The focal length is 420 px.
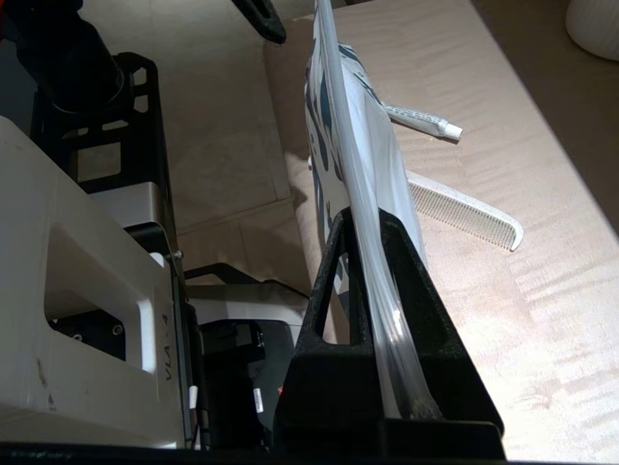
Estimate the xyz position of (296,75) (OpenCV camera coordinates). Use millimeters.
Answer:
(-11, -141, 376)

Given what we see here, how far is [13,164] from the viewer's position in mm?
211

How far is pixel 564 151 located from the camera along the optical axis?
30.3 cm

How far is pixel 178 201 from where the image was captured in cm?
127.6

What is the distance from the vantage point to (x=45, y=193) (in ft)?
0.767

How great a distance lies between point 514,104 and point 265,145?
41.17 inches

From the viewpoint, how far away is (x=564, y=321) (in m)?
0.247

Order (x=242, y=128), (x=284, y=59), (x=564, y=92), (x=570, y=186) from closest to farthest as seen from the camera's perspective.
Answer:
(x=570, y=186) < (x=564, y=92) < (x=284, y=59) < (x=242, y=128)

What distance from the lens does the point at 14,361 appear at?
0.593ft

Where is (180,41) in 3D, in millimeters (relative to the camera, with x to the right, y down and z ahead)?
(-496, -739, 1636)

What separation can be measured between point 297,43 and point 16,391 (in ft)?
1.126

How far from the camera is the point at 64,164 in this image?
0.488m

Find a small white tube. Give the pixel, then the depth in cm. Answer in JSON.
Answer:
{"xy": [426, 123], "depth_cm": 31.8}

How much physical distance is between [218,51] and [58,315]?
4.552ft

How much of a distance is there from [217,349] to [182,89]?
1.048 m

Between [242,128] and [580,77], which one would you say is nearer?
[580,77]

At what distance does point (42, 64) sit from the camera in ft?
1.458

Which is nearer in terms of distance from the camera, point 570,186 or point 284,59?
point 570,186
